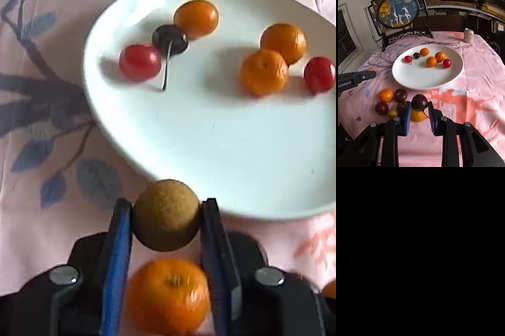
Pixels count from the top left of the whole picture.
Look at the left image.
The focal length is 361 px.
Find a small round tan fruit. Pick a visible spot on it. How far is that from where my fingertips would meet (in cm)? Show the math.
Where the fingertips would meet: at (164, 210), depth ≈ 13.1 cm
Small round tan fruit: at (166, 220), depth ≈ 11.7 cm
Ahead = object depth − fingertip depth = 11.7 − 13.1 = -1.4 cm
Right of the fingertips ≈ 0.1 cm
Down from the fingertips ≈ 0.0 cm
Straight-line distance = √(ahead² + right² + down²) = √((-1.4)² + 0.1² + 0.0²) = 1.4 cm
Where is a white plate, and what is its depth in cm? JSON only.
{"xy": [282, 178], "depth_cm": 24.4}
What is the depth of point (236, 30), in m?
0.338
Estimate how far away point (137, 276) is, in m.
0.174
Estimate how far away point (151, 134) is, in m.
0.250
